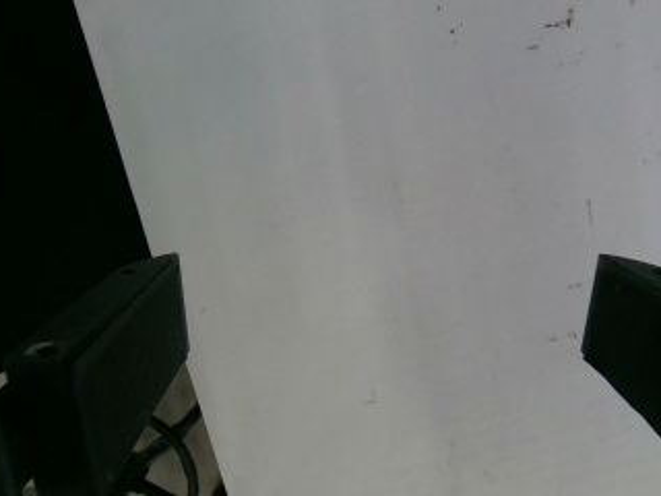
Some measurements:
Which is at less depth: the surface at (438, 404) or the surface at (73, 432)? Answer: the surface at (73, 432)
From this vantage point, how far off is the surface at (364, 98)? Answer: around 23.2 centimetres
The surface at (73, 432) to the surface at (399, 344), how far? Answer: around 20.5 centimetres
